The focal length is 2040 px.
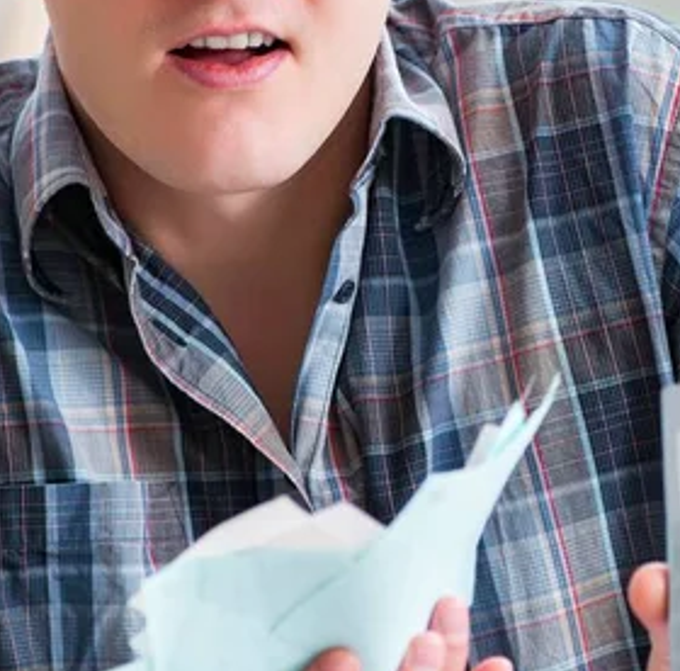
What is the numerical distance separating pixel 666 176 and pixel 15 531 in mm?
443

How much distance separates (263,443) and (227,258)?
0.47ft

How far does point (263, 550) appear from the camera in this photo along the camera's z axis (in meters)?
0.82

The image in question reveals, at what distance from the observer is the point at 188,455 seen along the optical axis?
47.3 inches

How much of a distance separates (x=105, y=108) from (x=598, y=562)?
0.39 metres

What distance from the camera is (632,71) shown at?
1.27 meters

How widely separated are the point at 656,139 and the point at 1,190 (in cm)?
41

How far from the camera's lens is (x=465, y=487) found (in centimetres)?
83

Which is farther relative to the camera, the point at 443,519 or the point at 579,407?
the point at 579,407

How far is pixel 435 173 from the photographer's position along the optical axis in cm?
128

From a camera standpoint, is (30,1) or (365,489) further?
(30,1)

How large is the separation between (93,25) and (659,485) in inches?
16.9

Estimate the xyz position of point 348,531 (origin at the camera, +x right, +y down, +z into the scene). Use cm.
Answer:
(0, 8, 84)

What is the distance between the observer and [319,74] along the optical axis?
115 cm

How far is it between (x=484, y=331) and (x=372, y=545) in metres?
0.43

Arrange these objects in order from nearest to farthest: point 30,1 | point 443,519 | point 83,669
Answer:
point 443,519 < point 83,669 < point 30,1

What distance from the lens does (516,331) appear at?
123 centimetres

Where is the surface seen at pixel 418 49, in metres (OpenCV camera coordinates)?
(0.05, -0.19, 1.35)

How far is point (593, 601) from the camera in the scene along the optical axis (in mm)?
1212

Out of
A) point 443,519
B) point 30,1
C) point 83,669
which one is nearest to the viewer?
point 443,519

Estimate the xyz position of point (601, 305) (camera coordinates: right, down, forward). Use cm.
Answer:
(16, -2, 123)

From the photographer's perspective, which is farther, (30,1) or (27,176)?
(30,1)

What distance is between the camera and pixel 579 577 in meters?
1.21
